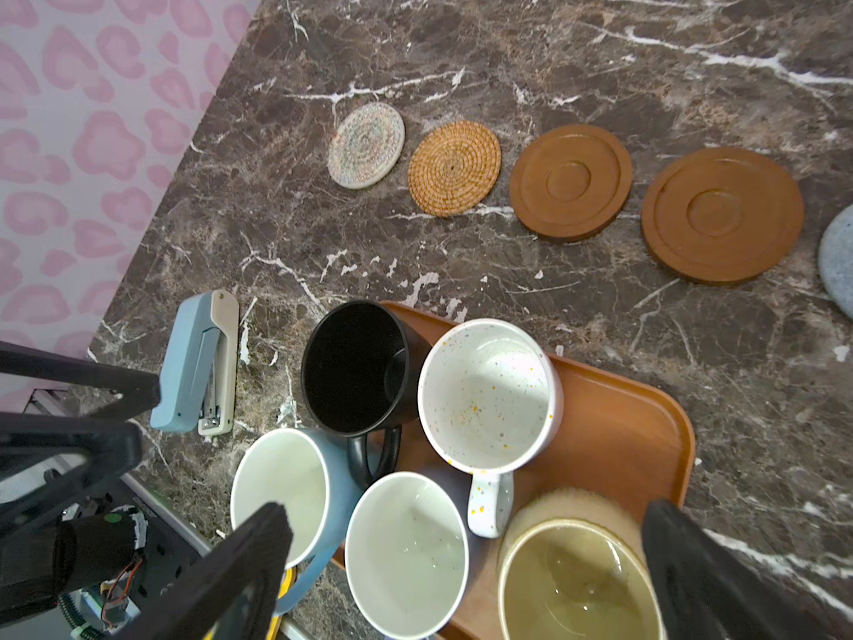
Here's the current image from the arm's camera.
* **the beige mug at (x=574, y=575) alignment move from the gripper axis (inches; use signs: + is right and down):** [+3.2, +7.3]
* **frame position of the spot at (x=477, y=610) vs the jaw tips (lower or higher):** lower
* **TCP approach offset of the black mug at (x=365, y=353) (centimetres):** 21.3
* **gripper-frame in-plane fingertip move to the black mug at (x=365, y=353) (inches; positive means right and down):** [-3.2, +3.5]
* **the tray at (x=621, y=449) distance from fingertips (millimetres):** 227
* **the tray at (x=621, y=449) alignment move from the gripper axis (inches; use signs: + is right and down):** [+4.8, +5.0]
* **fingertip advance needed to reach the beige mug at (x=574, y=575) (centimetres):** 9.3
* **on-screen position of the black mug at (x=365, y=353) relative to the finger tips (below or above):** above
